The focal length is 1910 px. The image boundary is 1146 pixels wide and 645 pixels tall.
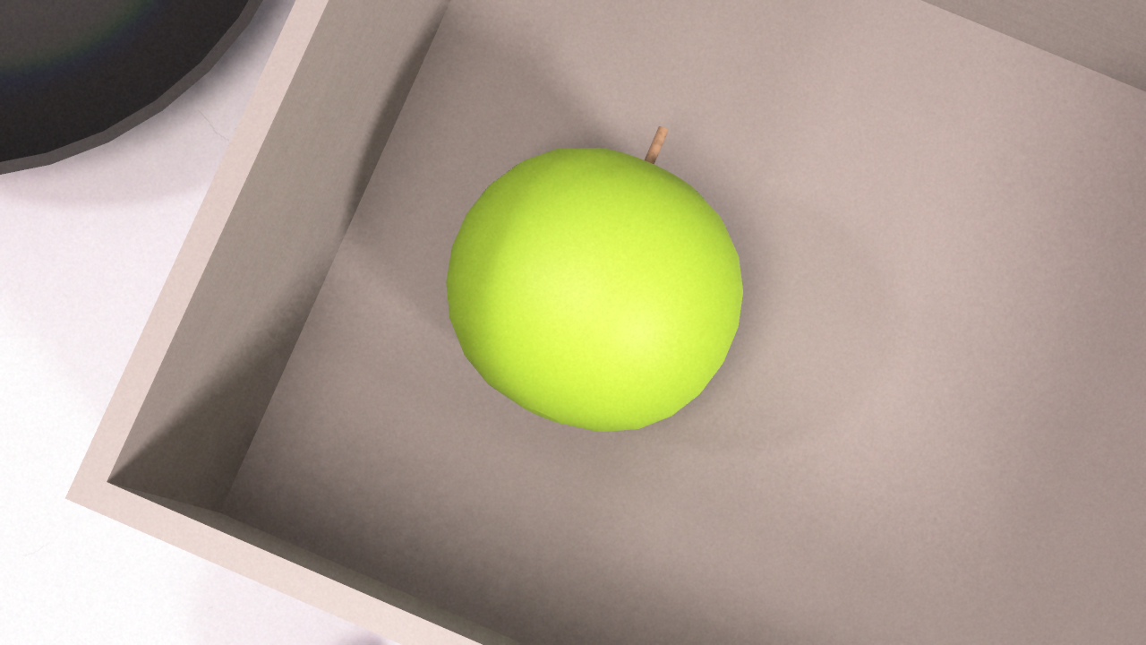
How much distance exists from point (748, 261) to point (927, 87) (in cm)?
6.4

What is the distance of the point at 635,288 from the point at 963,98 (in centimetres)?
12.4

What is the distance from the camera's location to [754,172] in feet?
1.58

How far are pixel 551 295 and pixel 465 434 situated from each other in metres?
0.07

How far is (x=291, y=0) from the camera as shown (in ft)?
1.61

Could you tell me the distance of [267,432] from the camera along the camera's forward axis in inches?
18.51

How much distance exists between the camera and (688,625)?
0.46 meters

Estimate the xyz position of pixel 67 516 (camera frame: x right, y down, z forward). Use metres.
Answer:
(-0.124, 0.048, 0.470)

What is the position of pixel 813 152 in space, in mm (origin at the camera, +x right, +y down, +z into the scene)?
(61, -43, 481)

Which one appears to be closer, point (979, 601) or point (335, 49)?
point (335, 49)

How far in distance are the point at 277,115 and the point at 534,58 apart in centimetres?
13.3

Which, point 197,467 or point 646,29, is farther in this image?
point 646,29

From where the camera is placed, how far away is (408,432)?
47.0 cm

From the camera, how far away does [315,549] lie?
1.529 feet

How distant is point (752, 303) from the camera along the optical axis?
0.47 m

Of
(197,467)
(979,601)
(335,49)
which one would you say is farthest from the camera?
(979,601)

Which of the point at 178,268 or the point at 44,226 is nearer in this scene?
the point at 178,268

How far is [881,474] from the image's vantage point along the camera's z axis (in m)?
0.47

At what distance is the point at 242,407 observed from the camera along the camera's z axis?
1.449 feet

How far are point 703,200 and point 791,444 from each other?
7.4 centimetres

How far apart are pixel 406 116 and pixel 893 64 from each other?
0.408 feet

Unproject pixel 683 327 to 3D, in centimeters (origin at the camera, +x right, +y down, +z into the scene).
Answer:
(2.4, 0.1, 41.4)

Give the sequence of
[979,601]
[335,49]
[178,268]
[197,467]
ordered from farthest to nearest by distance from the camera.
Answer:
[979,601] → [197,467] → [335,49] → [178,268]
